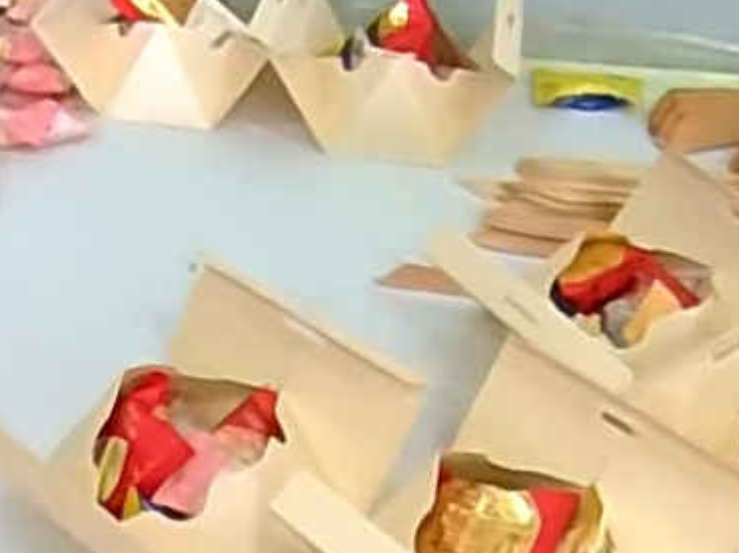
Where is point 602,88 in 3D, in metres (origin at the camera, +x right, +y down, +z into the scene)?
(0.152, -0.123, 0.822)

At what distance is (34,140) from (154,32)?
0.343ft

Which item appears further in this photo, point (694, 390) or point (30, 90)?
point (30, 90)

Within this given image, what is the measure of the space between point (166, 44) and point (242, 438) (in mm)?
331

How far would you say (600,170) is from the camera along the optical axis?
77.3 cm

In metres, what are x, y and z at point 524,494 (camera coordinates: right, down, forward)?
(0.061, 0.086, 0.489)

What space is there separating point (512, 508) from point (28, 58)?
18.51 inches

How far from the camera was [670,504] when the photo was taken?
19.34 inches

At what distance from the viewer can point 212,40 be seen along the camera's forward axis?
776mm

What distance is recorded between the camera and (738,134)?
2.484 ft

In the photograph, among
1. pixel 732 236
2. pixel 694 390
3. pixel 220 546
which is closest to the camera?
pixel 220 546

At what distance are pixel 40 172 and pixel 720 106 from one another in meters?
0.415

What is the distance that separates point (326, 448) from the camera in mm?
534

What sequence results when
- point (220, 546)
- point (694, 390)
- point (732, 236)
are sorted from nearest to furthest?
point (220, 546)
point (694, 390)
point (732, 236)

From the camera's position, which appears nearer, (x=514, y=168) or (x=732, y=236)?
(x=732, y=236)

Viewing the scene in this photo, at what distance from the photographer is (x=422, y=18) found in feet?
2.574

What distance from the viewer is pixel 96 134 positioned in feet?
2.460

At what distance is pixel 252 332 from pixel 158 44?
289 millimetres

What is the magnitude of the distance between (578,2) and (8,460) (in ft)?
1.748

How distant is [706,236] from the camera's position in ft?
2.111

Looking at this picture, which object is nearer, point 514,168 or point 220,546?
point 220,546

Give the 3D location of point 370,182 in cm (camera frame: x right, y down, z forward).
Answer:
(0.0, -5.6, 74.1)

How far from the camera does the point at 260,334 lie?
0.544 metres
